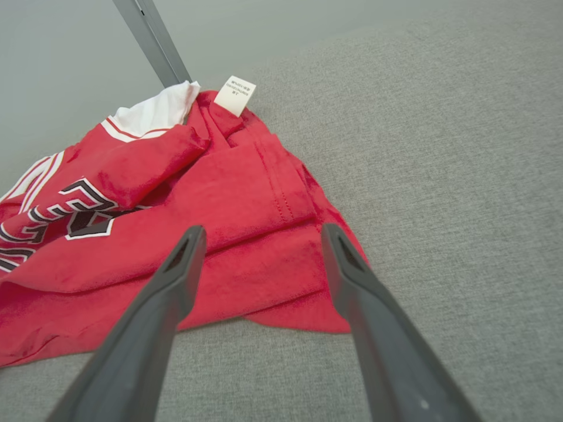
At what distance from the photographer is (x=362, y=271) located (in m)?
0.087

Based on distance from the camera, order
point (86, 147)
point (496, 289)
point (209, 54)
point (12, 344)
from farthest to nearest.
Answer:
point (209, 54) → point (86, 147) → point (12, 344) → point (496, 289)

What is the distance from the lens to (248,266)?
0.535 feet

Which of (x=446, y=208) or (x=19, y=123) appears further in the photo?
(x=19, y=123)

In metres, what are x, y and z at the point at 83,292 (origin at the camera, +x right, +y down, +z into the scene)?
(-0.135, 0.056, 0.183)

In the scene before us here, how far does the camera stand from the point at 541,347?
0.135 meters

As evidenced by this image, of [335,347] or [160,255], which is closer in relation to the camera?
[335,347]

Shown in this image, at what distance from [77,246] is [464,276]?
24.2 centimetres

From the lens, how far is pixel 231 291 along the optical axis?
0.522ft

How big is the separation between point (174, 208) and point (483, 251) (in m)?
0.188

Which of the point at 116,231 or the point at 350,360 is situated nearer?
the point at 350,360

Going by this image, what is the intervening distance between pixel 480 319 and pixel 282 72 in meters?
0.297

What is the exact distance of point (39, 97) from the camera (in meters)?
0.656

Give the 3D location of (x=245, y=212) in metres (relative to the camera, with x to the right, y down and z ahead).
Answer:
(-0.021, 0.001, 0.170)

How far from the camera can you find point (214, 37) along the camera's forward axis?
60.7 centimetres

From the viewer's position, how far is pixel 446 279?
0.519 ft

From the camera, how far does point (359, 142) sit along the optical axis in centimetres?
22.5

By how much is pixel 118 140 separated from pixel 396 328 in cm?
32.8

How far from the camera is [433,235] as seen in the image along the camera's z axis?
17.2cm

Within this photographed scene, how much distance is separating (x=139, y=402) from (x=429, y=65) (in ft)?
1.037

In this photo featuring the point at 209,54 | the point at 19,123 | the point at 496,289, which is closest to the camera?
the point at 496,289

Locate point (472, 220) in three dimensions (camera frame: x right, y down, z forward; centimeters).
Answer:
(10.7, 0.6, 17.2)

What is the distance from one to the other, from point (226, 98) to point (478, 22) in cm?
26.9
